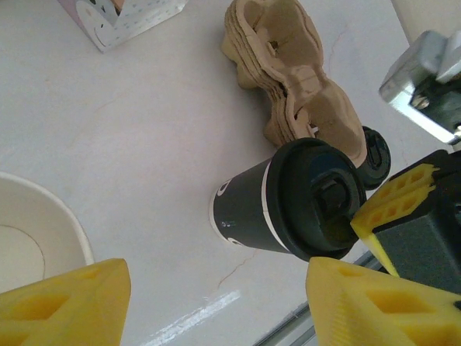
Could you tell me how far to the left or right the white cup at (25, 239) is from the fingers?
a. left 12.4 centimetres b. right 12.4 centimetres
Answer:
a.
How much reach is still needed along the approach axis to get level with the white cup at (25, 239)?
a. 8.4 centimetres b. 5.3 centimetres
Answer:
a.
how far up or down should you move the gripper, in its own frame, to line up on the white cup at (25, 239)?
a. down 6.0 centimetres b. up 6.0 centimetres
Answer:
a.
